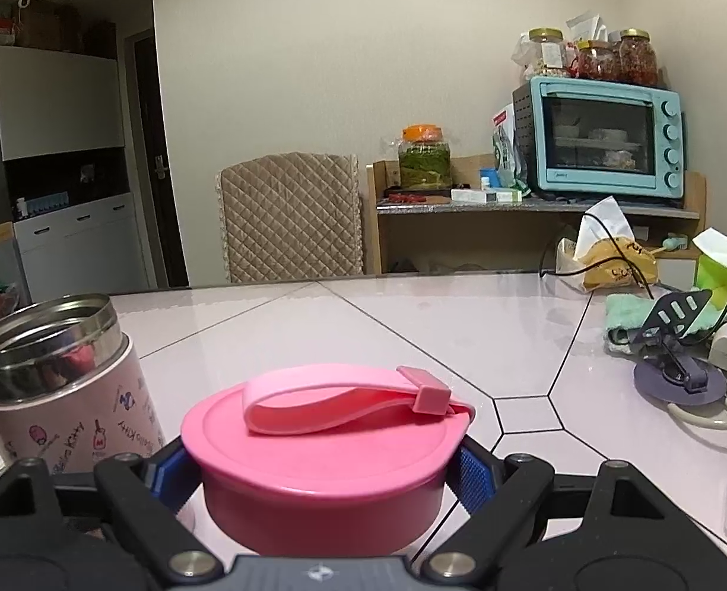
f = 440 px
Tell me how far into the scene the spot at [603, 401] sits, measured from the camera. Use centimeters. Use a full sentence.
The spot at [603, 401] sits 29cm from the camera.
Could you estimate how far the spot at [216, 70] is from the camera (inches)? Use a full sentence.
The spot at [216, 70] lies at roughly 51in from the camera.
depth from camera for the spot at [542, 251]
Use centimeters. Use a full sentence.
In camera coordinates, the spot at [542, 251] has a depth of 126cm.
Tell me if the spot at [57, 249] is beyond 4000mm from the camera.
No
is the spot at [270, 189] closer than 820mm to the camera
No
